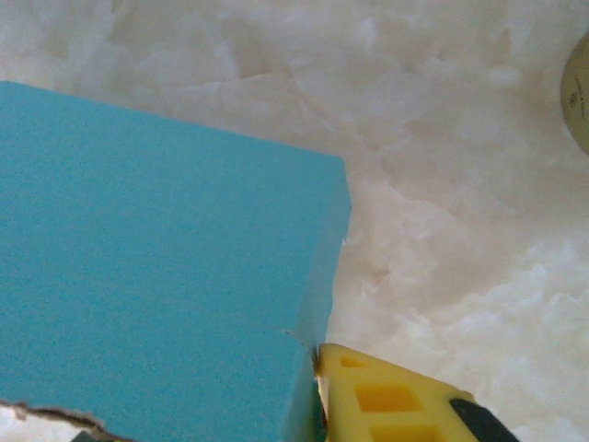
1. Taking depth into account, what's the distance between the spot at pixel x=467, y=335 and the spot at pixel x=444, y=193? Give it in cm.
8.1 cm
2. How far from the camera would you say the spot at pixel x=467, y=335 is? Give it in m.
0.202 m
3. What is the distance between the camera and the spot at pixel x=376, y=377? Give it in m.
0.072 m
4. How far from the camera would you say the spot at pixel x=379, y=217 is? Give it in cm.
20.8 cm
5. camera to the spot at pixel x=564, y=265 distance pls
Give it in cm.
19.7 cm
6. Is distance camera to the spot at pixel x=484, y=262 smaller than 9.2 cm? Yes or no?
no
